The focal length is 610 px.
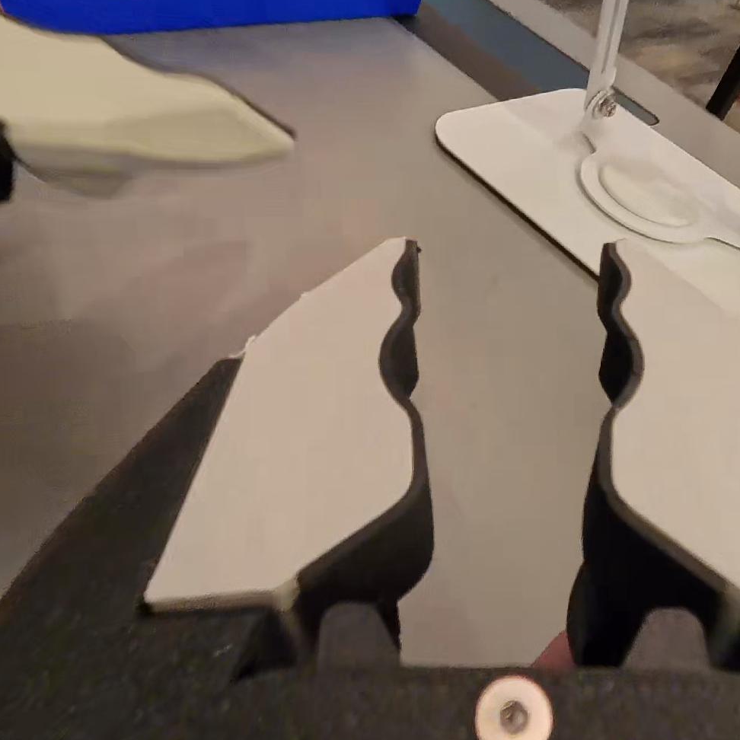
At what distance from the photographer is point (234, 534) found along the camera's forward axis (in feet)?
0.245

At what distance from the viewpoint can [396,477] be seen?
7.7 cm

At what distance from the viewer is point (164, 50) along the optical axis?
349 mm

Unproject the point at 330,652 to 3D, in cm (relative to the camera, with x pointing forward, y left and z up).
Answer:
(6.2, 0.2, -2.5)

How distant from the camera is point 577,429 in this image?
0.225 metres

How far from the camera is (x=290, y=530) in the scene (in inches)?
2.91

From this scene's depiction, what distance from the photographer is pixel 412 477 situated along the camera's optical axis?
0.250 ft

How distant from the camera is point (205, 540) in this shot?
2.94 inches

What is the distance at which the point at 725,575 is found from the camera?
0.196 ft

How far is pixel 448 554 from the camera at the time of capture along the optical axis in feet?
0.630
